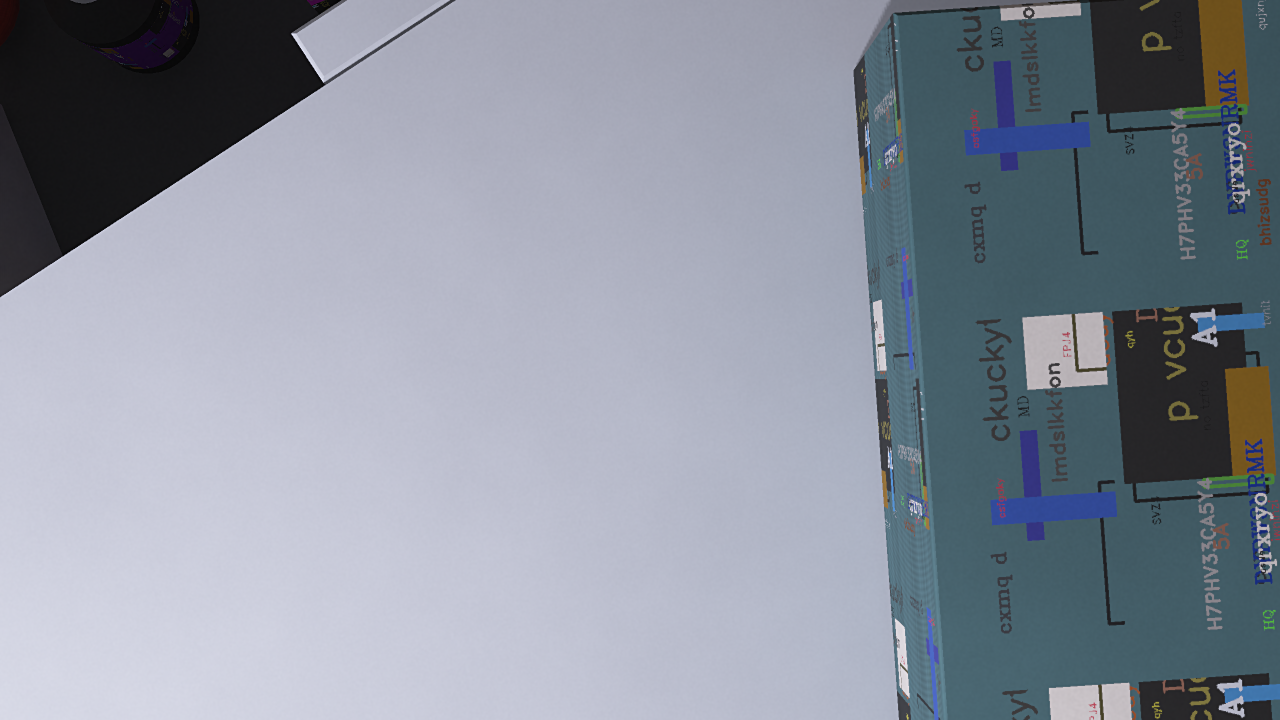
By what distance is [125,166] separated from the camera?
100.6 cm

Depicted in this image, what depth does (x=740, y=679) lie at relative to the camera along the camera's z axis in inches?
15.67

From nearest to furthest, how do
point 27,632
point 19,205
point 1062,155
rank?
point 1062,155
point 27,632
point 19,205

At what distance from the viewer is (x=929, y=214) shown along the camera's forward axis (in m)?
0.335

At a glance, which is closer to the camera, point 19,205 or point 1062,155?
point 1062,155

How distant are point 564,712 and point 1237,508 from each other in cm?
15.9

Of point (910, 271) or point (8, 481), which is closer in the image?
point (910, 271)

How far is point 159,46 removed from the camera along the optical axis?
96.2cm

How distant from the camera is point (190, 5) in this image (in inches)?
38.90

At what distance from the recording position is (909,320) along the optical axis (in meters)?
0.342

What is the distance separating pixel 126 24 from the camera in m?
0.912

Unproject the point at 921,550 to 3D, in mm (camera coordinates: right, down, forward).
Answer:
(57, 39, 347)

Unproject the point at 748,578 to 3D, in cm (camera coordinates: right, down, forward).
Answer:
(2.5, 5.1, 39.8)

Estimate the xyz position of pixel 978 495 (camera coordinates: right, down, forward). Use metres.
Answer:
(0.067, 0.027, 0.334)

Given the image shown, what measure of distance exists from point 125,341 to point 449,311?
7.6 cm

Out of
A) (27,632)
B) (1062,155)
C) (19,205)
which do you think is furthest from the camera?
(19,205)

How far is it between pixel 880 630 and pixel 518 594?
0.280 ft

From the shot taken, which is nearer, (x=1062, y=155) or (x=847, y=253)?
(x=1062, y=155)

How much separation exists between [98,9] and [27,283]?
0.546 m

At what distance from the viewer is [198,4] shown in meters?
1.008

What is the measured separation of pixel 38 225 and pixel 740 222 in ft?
2.267

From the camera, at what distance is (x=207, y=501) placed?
0.399 m
